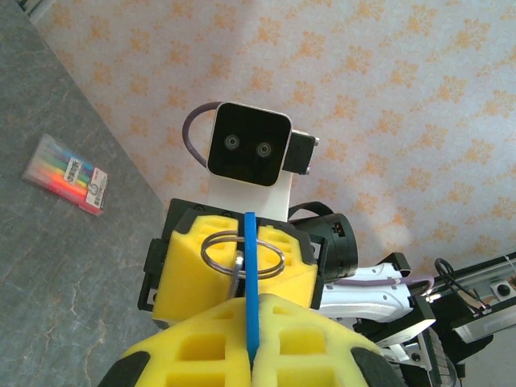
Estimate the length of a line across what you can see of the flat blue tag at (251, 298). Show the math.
True size ~ 3.1 cm
Opposite edges: (250, 212), (253, 363)
Size in the image = sqrt((253 - 250)**2 + (363 - 212)**2) = 151 px
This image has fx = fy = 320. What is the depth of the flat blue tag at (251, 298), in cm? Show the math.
Depth = focal length * true size / size in the image = 320 * 3.1 / 151 = 6.6 cm
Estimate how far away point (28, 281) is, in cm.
42.5
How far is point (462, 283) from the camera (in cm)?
70.9
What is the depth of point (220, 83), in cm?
69.1
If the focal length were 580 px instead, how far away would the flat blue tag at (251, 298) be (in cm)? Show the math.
Depth = focal length * true size / size in the image = 580 * 3.1 / 151 = 11.9 cm
